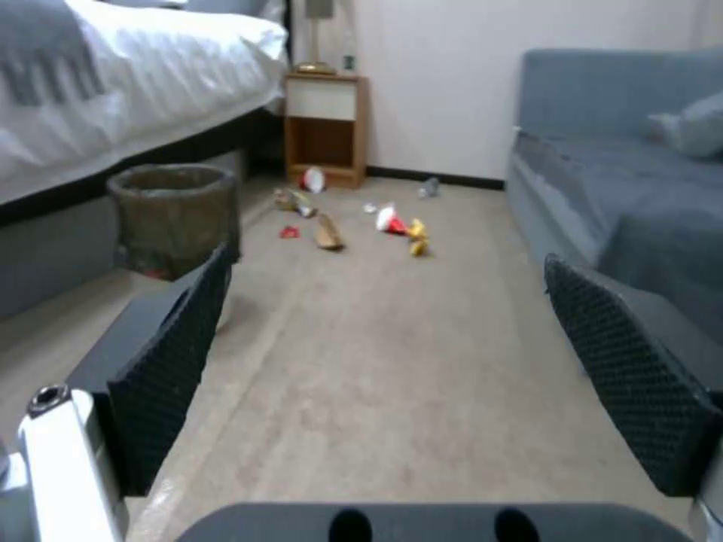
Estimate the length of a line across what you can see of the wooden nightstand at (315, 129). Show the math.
True size ≈ 42.4 cm
Endpoints: (284, 129), (366, 131)
Apparent size = √((366 − 284)² + (131 − 129)²) = 82 px
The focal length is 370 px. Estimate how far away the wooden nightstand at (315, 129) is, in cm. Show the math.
Depth = focal length × true size / apparent size = 370 × 42.4 / 82 = 191.3 cm
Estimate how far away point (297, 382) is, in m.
0.717
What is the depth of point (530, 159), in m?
1.301
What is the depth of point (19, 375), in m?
0.677
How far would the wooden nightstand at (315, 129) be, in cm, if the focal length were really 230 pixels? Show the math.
Depth = focal length × true size / apparent size = 230 × 42.4 / 82 = 118.9 cm
